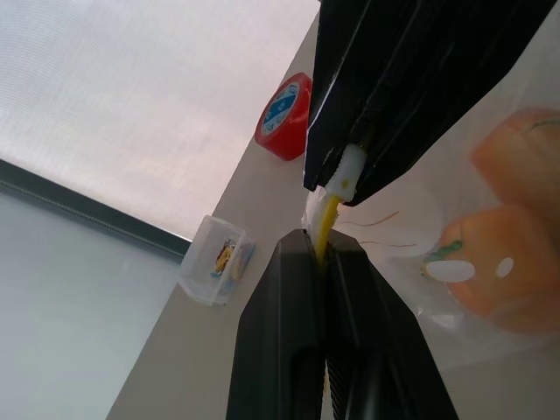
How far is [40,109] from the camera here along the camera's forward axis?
26.47 inches

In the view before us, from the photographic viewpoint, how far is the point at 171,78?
28.93 inches

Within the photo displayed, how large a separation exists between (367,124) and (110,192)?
0.796 m

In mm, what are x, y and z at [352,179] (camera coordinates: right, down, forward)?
(16, -7, 74)

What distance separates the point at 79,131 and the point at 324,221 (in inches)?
30.54

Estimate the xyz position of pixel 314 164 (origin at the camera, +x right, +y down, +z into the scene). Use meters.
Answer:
(0.008, -0.011, 0.076)

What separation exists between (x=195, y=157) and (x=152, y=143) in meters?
0.100

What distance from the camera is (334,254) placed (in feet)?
0.239

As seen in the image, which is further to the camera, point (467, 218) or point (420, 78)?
point (467, 218)

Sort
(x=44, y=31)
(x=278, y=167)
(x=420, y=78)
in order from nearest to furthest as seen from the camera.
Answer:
1. (x=420, y=78)
2. (x=278, y=167)
3. (x=44, y=31)

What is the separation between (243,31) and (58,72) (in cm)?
38.8

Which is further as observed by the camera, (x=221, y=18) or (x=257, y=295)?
(x=221, y=18)

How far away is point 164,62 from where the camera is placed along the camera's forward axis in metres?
0.721

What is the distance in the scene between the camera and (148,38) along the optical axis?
697 millimetres

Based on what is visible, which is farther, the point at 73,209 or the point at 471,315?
the point at 73,209

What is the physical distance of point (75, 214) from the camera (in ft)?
2.414

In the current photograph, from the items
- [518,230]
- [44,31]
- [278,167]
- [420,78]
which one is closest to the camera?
[420,78]

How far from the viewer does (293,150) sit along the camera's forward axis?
445 mm

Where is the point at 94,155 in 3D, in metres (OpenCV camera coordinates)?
(-0.395, -0.125, 0.727)

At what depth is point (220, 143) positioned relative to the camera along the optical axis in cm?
81.9

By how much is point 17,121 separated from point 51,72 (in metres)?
0.118

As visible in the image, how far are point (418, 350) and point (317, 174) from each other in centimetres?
4.1

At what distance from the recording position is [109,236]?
2.556ft
